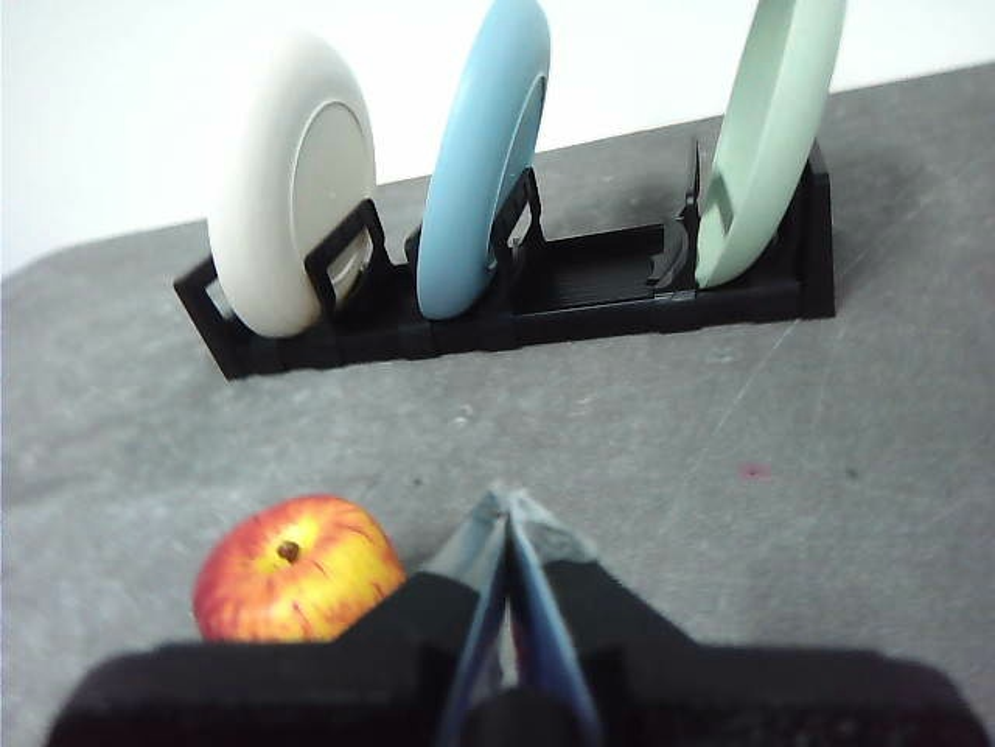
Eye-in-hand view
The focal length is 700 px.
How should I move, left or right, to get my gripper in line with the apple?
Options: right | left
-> left
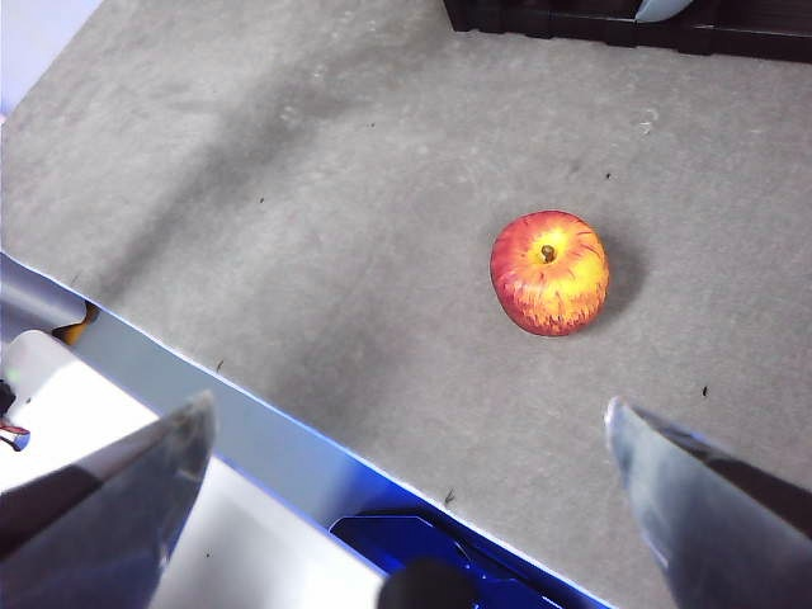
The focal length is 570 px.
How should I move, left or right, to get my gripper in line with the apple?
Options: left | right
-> right
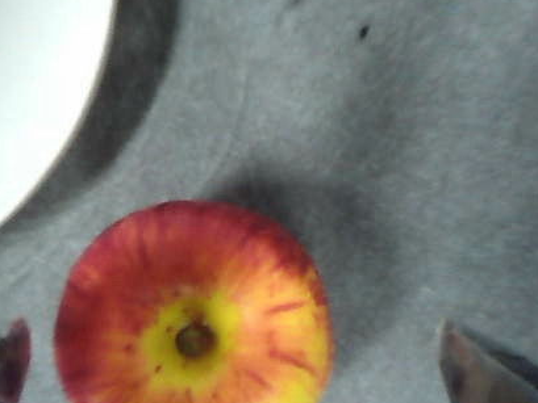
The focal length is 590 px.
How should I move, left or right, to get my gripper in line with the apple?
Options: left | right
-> left
